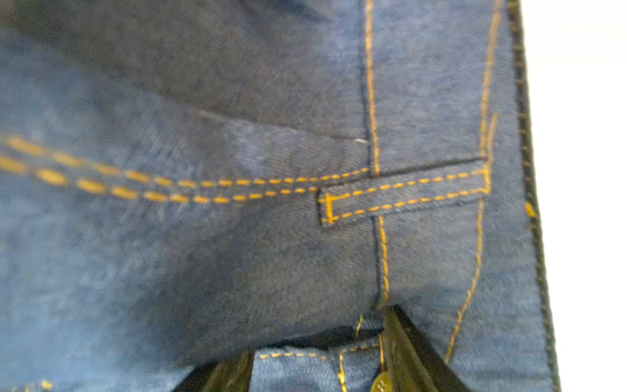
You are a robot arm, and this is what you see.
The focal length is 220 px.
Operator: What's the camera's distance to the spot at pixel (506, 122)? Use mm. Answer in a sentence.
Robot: The spot at pixel (506, 122) sits 77 mm from the camera.
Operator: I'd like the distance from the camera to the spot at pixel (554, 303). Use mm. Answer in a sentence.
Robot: The z-distance from the camera to the spot at pixel (554, 303) is 86 mm.
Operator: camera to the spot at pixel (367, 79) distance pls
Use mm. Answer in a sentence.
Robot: The spot at pixel (367, 79) has a depth from the camera of 72 mm.
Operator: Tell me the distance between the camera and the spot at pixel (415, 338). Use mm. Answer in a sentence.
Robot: The spot at pixel (415, 338) is at a depth of 72 mm.
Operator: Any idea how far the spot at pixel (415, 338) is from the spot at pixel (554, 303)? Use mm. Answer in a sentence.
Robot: The estimated distance from the spot at pixel (554, 303) to the spot at pixel (415, 338) is 62 mm.
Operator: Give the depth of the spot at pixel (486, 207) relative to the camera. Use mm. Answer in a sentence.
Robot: The spot at pixel (486, 207) sits 82 mm from the camera.
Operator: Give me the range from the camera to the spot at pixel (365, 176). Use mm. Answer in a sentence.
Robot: The spot at pixel (365, 176) is at a depth of 77 mm.
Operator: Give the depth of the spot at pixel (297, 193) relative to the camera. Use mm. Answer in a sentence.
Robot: The spot at pixel (297, 193) has a depth from the camera of 74 mm.
